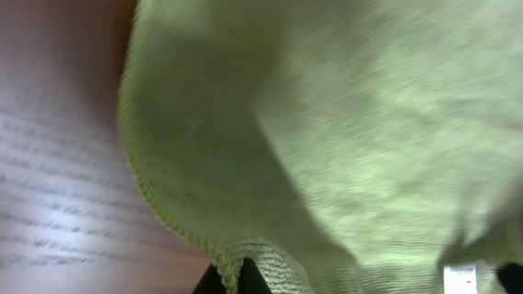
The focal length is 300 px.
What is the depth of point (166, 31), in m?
0.10
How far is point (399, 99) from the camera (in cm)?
15.4
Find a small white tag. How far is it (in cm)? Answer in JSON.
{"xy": [460, 286], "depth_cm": 21.7}
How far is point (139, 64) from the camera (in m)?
0.11
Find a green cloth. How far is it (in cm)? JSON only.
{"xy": [321, 113], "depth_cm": 14.5}
